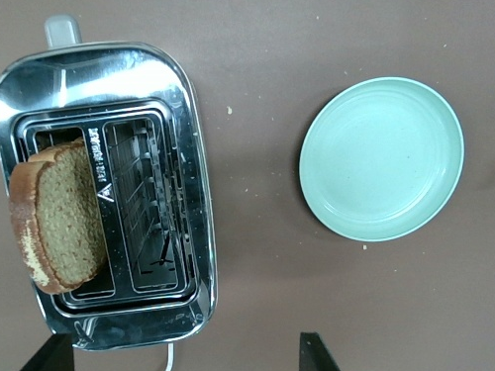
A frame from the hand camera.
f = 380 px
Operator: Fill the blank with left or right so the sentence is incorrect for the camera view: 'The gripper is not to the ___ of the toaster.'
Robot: right
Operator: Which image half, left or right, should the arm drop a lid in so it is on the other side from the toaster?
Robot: right
